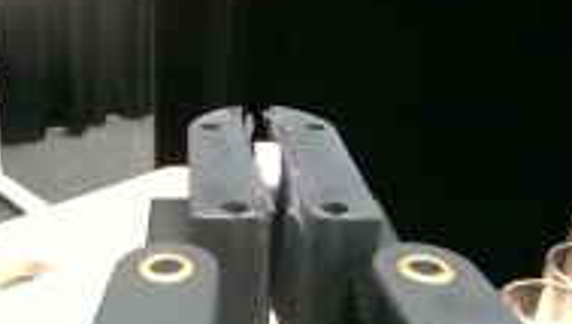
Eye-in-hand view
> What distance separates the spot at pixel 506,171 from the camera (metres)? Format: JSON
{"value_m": 1.321}
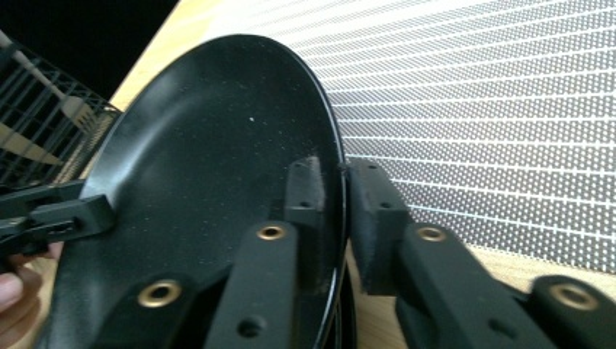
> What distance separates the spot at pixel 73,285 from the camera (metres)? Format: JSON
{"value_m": 0.195}
